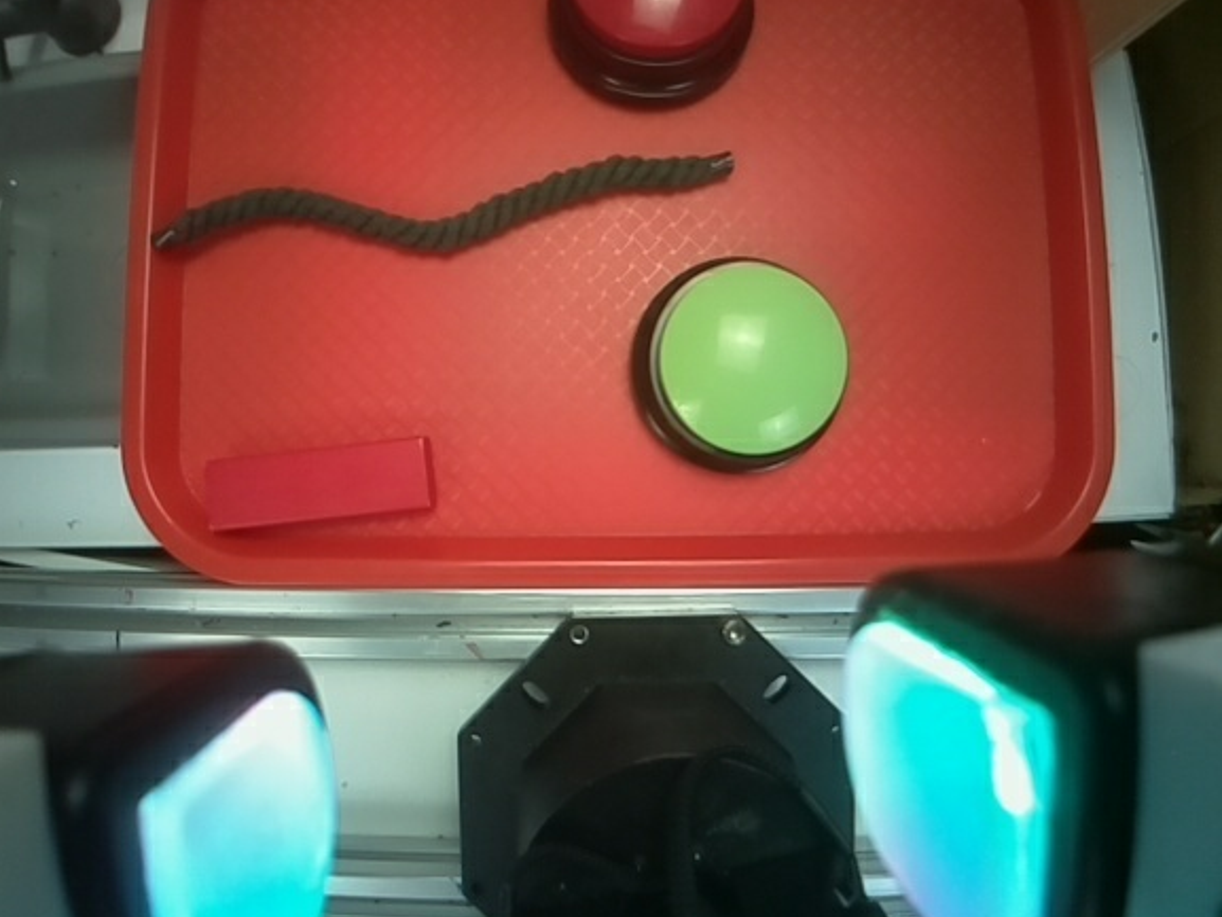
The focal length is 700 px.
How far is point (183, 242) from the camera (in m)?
0.283
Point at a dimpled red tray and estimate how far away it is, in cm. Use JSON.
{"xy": [947, 168], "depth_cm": 29.5}
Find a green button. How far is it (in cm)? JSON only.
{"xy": [748, 363], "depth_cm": 25.8}
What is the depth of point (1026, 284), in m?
0.294
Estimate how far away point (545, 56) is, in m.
0.296
